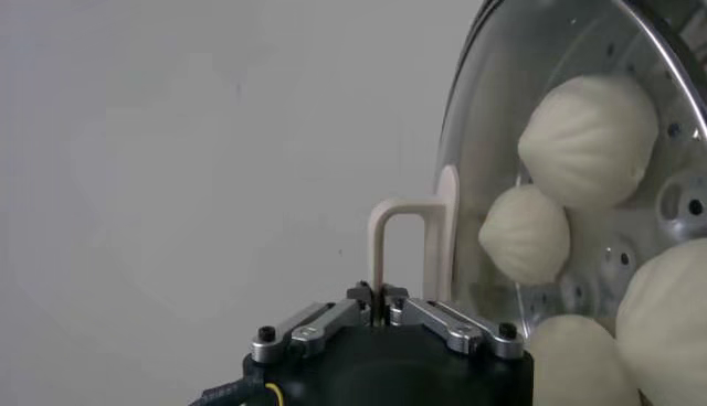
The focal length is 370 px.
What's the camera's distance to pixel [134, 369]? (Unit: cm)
53.2 centimetres
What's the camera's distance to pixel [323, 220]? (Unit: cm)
50.6 centimetres
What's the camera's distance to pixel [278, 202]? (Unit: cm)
50.1 centimetres
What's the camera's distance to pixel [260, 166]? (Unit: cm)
49.4 centimetres
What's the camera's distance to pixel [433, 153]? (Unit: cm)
50.0 centimetres
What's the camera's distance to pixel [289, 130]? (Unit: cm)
48.9 centimetres
